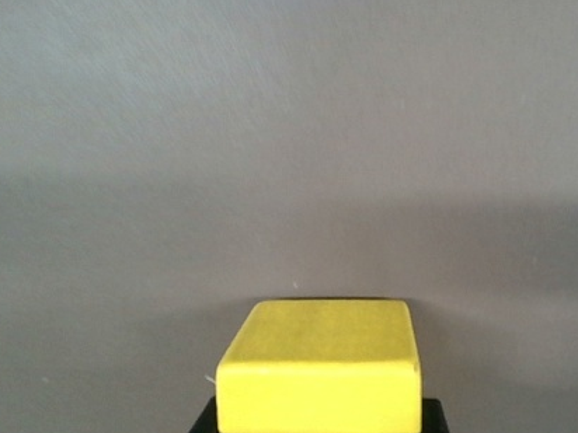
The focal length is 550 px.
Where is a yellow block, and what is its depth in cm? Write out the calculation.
Pixel: (319, 376)
Edges: (218, 418), (420, 418)
Size in the image = 420 − 218 = 202 px
Actual size ≈ 4.8 cm
Distance from the camera = focal length × actual size / size in the image = 550 × 4.8 / 202 = 13.1 cm
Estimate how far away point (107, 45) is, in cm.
17.1
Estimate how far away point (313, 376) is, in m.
0.13
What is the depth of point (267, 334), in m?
0.15
